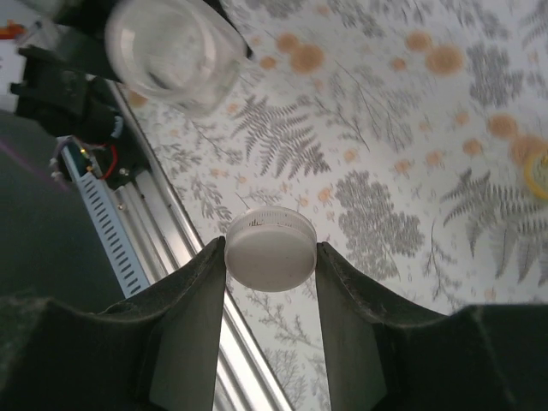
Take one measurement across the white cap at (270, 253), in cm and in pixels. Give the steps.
True size ~ 4.1 cm
Edges: (270, 205), (270, 292)
Apparent size = 292 - 205 = 87 px
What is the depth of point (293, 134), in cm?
44.2
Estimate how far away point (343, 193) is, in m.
0.407
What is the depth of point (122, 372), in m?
0.055
